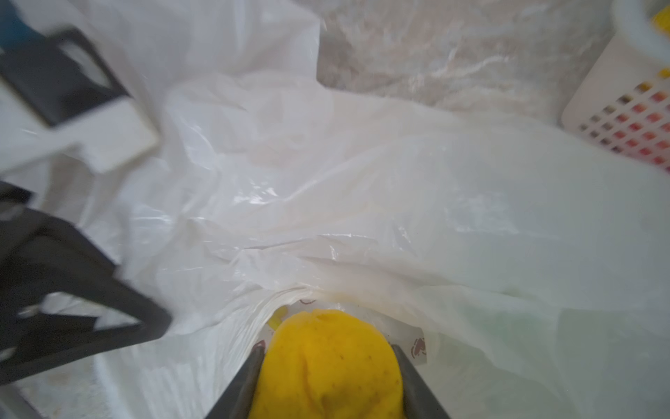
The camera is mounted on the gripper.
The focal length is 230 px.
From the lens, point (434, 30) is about 0.29 metres away.
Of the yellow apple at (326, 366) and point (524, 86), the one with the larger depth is point (524, 86).
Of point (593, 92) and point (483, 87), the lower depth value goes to point (593, 92).
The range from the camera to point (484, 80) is 0.27 metres.
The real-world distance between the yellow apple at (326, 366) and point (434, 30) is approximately 0.37 metres.
